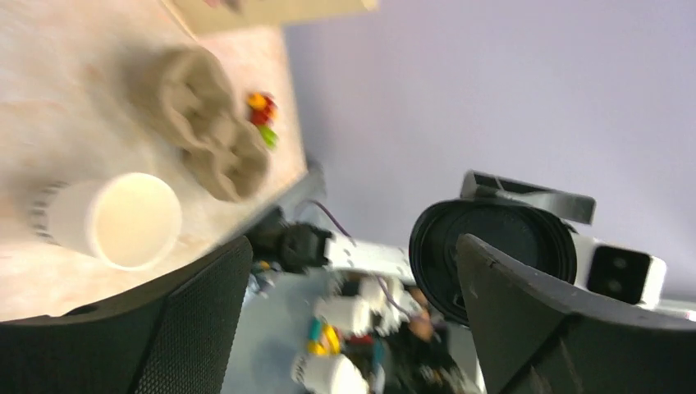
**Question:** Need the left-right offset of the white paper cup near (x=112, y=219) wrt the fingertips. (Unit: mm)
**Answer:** left 241 mm

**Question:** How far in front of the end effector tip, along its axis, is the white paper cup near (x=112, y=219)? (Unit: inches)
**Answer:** around 5.0 in

